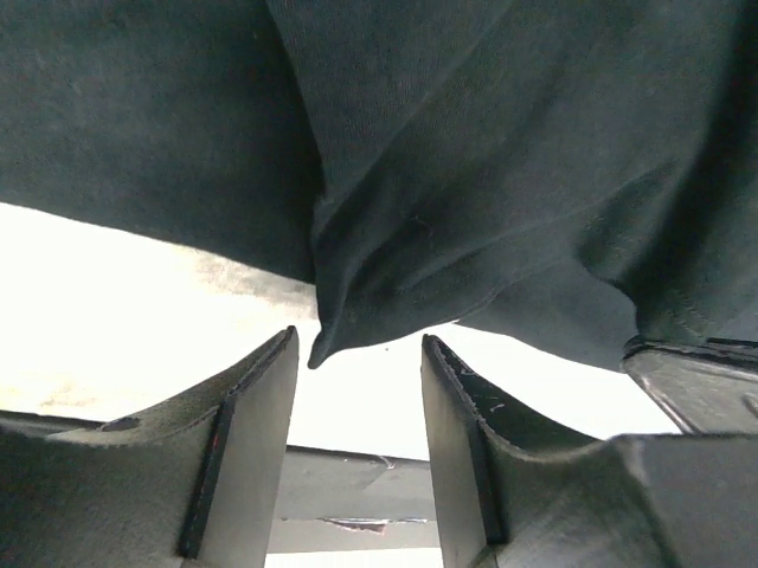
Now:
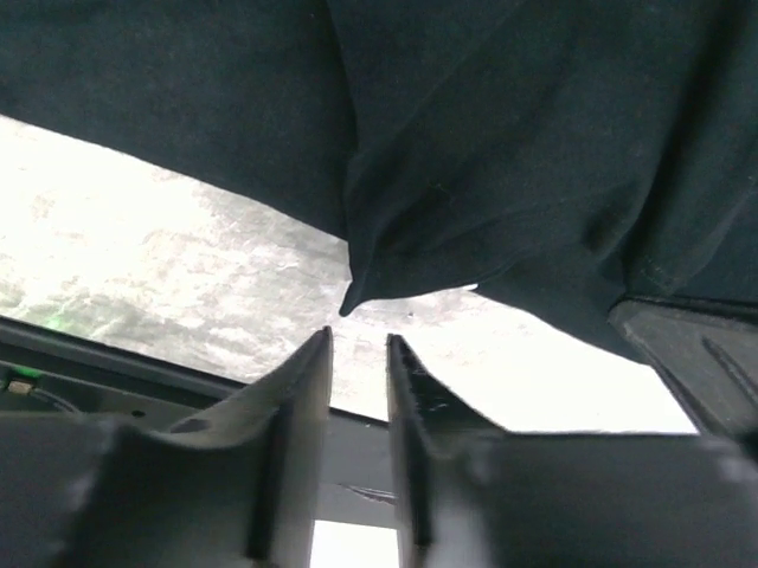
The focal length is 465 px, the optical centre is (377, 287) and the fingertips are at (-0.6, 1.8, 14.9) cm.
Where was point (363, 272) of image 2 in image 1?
[333, 320]
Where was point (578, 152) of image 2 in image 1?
[571, 174]
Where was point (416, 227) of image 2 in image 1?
[392, 266]
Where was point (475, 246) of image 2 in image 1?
[457, 279]
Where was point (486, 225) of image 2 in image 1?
[469, 256]
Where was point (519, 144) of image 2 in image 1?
[505, 169]
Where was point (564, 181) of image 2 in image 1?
[554, 205]
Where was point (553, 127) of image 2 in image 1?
[544, 148]
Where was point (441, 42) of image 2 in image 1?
[420, 59]
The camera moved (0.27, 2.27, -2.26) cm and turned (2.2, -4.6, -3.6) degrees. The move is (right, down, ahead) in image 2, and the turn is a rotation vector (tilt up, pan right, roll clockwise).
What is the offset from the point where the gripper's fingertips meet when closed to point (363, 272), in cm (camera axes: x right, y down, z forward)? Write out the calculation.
In image 1: (333, 320)
Lens distortion: small
Without the rotation = (333, 320) rotated by (-2.2, 4.6, 3.6) degrees = (368, 336)
Disparity in y = 336 - 272 = 64 px
Pixels from centre = 336 - 287 = 49 px
Depth = (focal length * move down - pixels from centre * move ahead) / disparity = (465 * 2.27 - 49 * (-2.26)) / 64 = (1055.55 - (-110.74)) / 64 = 1166.29 / 64 = 18.2 cm
Right of the camera = (x - centre x) * depth / focal length = (363 - 377) * 18.2 / 465 = -0.5 cm
Down from the camera = (y - centre y) * depth / focal length = (272 - 287) * 18.2 / 465 = -0.6 cm
From the fingertips = (right, down, depth) - fingertips = (-0.5, -0.6, 18.2) - (-0.6, 1.8, 14.9) = (0.1, -2.4, 3.3) cm
If I closed now, would that point be between the fingertips? no
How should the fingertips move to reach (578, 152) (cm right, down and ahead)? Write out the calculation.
In image 1: (571, 174)
Lens distortion: small
Without the rotation = (571, 174) rotated by (-2.2, 4.6, 3.6) degrees = (621, 203)
Disparity in y = 203 - 152 = 51 px
Pixels from centre = 203 - 287 = -84 px
Depth = (focal length * move down - pixels from centre * move ahead) / disparity = (465 * 2.27 - (-84) * (-2.26)) / 51 = (1055.55 - 189.84) / 51 = 865.71 / 51 = 17.0 cm
Right of the camera = (x - centre x) * depth / focal length = (578 - 377) * 17.0 / 465 = 7.3 cm
Down from the camera = (y - centre y) * depth / focal length = (152 - 287) * 17.0 / 465 = -4.9 cm
From the fingertips = (right, down, depth) - fingertips = (7.3, -4.9, 17.0) - (-0.6, 1.8, 14.9) = (7.9, -6.7, 2.1) cm
If I closed now, would that point be between the fingertips? no
